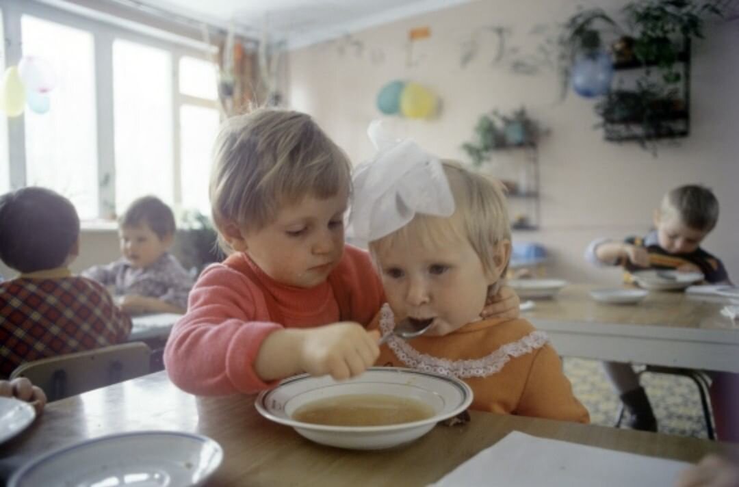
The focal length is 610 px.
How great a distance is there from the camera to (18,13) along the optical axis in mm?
4250

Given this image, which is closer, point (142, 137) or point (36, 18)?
point (36, 18)

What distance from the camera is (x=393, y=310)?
3.35 ft

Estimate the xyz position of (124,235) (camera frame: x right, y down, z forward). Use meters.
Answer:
(-1.26, -0.04, 3.13)

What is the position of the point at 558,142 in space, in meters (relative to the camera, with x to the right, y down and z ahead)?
(1.60, -0.85, 5.12)

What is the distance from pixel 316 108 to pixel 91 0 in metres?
2.45

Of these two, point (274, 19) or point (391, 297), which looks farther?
point (274, 19)

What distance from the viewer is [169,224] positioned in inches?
125

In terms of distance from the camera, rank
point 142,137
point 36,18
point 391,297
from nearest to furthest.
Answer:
point 391,297 → point 36,18 → point 142,137

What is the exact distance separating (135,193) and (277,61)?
7.59 ft

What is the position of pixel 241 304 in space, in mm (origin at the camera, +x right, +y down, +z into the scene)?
(-203, 96, 965)

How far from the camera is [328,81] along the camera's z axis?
648 centimetres

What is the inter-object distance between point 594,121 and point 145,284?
368cm

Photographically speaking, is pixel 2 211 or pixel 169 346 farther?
pixel 2 211

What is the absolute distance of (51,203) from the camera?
190 centimetres

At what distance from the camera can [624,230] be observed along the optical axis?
487 cm

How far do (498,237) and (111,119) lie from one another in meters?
4.81

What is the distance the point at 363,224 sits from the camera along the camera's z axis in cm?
88

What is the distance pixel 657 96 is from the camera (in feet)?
15.0

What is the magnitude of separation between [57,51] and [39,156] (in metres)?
0.87

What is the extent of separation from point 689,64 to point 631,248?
8.70 ft

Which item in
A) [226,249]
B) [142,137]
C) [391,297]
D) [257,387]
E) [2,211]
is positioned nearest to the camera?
[257,387]

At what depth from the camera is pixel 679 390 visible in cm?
342
